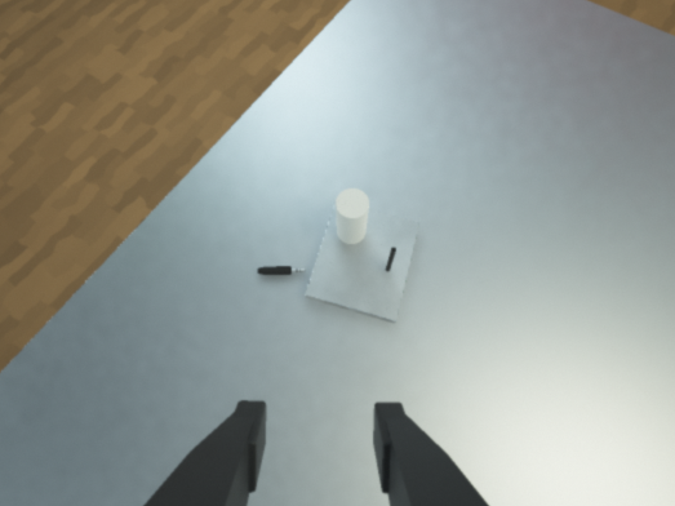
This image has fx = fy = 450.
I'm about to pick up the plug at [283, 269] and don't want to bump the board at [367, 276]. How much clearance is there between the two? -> Roughly 0.008m.
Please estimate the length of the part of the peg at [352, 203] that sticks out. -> Roughly 0.061m.
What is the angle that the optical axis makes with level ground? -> Roughly 70°.
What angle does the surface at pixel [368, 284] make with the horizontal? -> Roughly 0°.
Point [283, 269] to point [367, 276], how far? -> Roughly 0.081m.
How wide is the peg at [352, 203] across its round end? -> Roughly 0.029m.
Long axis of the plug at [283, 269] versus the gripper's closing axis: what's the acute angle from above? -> Roughly 1°.
